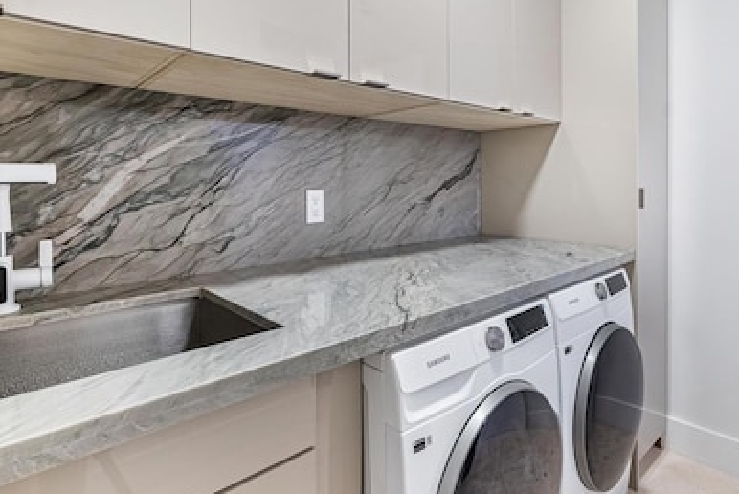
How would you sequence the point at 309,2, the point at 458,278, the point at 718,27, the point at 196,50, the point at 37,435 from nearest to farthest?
the point at 37,435 → the point at 196,50 → the point at 309,2 → the point at 458,278 → the point at 718,27

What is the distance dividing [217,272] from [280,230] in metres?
0.25

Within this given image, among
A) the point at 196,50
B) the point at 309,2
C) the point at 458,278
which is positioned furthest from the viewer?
the point at 458,278

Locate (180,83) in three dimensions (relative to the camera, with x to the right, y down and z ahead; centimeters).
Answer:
(-51, -44, 111)

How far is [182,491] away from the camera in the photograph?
70cm

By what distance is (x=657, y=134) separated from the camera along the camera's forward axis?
1.85 meters

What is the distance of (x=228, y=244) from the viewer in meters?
1.38

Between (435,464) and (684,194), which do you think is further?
(684,194)

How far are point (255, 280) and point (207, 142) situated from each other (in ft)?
1.46

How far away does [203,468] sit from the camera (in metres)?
0.72

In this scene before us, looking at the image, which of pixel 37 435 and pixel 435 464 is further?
pixel 435 464

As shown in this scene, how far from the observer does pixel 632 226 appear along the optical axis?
1740 millimetres

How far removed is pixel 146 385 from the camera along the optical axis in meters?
0.63

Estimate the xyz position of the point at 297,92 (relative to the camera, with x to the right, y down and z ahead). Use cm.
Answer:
(-21, -46, 124)

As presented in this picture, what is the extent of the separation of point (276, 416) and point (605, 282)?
118 cm

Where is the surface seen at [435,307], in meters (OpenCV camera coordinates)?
(0.14, 0.12, 1.00)

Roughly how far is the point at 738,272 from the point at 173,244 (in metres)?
2.15

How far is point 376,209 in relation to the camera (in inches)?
69.9

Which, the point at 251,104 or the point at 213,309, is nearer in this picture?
the point at 213,309

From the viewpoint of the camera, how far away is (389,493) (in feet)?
3.01

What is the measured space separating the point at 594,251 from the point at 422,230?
2.19 feet

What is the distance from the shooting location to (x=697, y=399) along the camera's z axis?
6.77ft

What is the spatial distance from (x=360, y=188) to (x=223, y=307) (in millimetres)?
791
